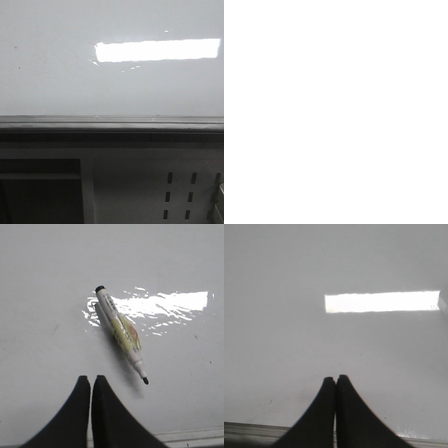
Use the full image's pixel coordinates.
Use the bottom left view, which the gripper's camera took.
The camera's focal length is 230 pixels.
The axial distance from the jaws to the marker located at [121, 332] is 6 in.
To grasp the marker located at [121, 332], the jaws have to slide right.
